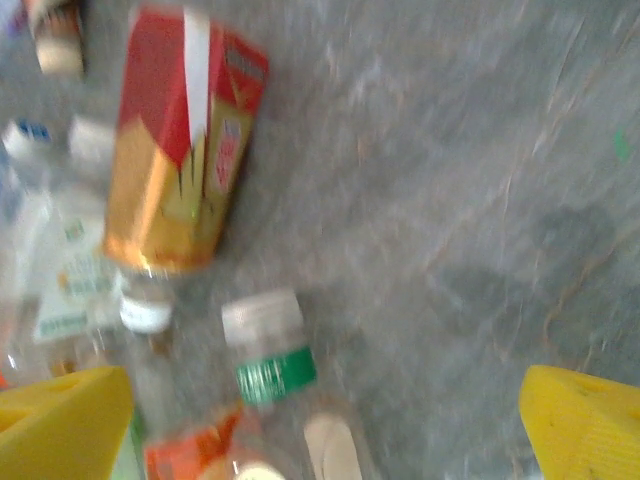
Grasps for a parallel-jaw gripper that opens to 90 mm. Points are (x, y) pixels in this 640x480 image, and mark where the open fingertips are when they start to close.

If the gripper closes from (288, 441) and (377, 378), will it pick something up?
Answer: No

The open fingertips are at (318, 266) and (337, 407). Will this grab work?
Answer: No

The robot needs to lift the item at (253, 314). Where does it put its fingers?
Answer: [[265, 280], [305, 407]]

